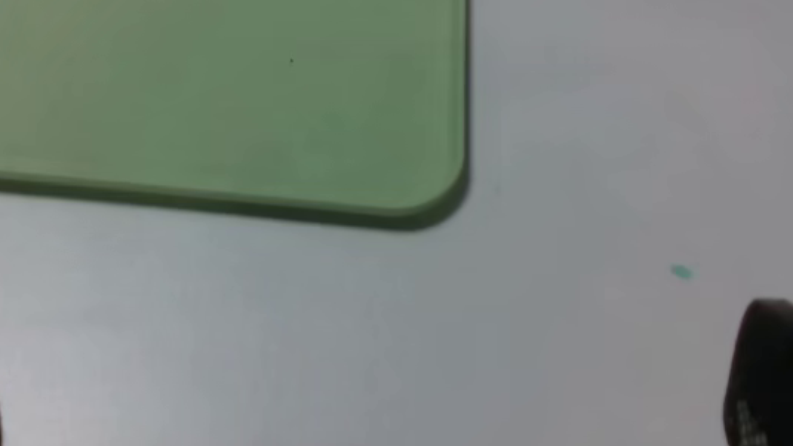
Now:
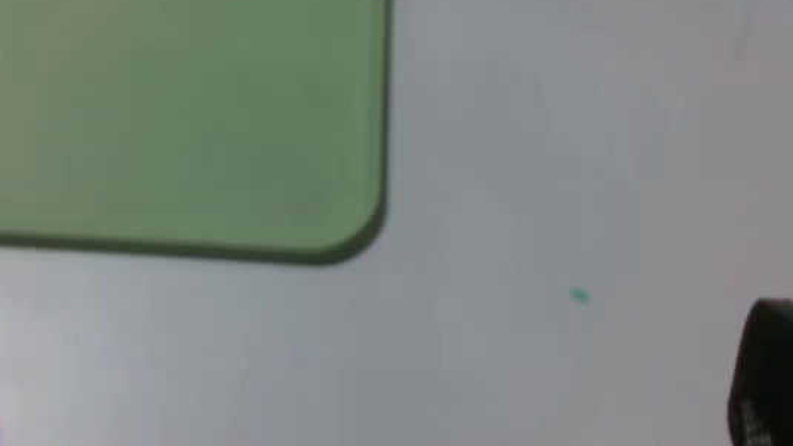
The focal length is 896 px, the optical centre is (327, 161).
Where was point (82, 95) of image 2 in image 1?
[166, 62]
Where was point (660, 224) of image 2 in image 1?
[762, 200]
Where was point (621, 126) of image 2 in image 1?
[717, 104]
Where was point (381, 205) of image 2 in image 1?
[465, 174]
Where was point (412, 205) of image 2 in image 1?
[497, 174]
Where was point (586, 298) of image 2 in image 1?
[684, 272]
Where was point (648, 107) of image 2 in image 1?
[744, 86]
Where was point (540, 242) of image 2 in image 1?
[633, 214]
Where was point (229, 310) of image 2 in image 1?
[307, 269]
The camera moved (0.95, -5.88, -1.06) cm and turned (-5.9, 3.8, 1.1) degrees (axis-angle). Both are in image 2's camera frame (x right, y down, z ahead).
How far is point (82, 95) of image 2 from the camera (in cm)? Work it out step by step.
Match in image 1: (166, 62)
Lens distortion: small
Corrected for the turn = (166, 62) rotated by (5.9, -3.8, -1.1) degrees = (98, -31)
Disparity in y = -31 - 95 = -126 px
Pixels from centre = -31 - 161 = -192 px
Depth = (focal length * move down - pixels from centre * move ahead) / disparity = (896 * (-5.88) - (-192) * (-1.06)) / (-126) = (-5268.48 - 203.52) / (-126) = -5472 / (-126) = 43.4 cm
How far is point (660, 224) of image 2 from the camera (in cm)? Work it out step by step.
Match in image 1: (762, 200)
Lens distortion: small
Corrected for the turn = (762, 200) rotated by (5.9, -3.8, -1.1) degrees = (691, 100)
Disparity in y = 100 - 224 = -124 px
Pixels from centre = 100 - 161 = -61 px
Depth = (focal length * move down - pixels from centre * move ahead) / disparity = (896 * (-5.88) - (-61) * (-1.06)) / (-124) = (-5268.48 - 64.66) / (-124) = -5333.14 / (-124) = 43.0 cm
